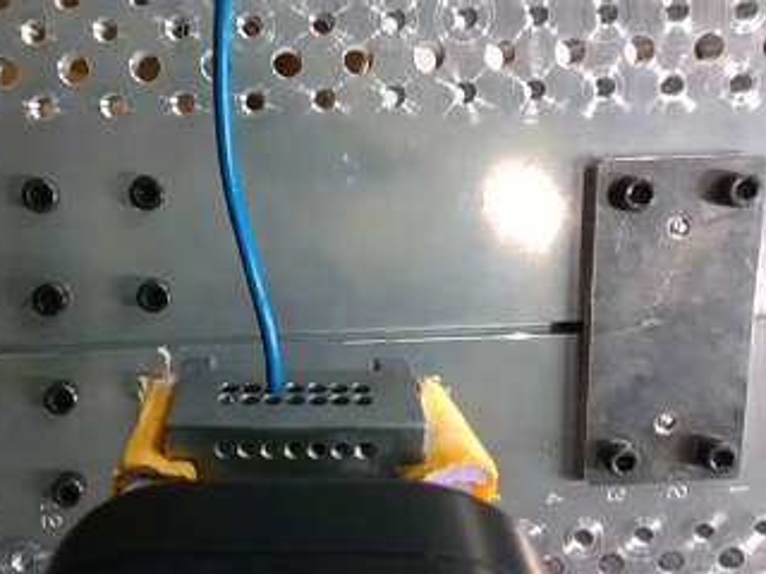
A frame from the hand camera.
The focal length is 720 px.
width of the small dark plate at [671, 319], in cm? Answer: 5.1 centimetres.
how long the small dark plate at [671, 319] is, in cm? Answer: 9.9 centimetres.
